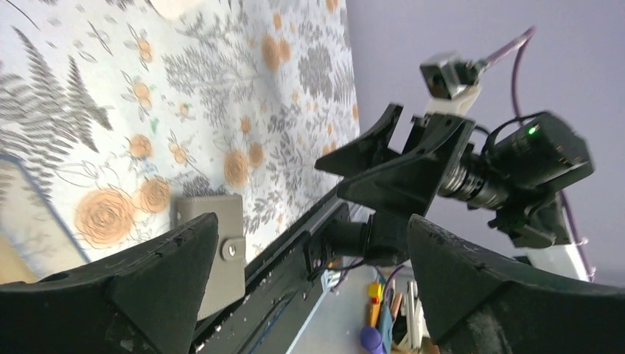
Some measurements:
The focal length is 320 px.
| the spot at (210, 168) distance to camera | 31.2cm |
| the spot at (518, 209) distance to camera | 34.0cm |
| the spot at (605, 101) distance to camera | 60.6cm |
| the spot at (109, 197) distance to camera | 22.0cm |
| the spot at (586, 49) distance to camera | 59.5cm |
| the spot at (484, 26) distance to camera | 64.4cm |
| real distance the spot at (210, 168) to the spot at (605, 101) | 74.0cm |
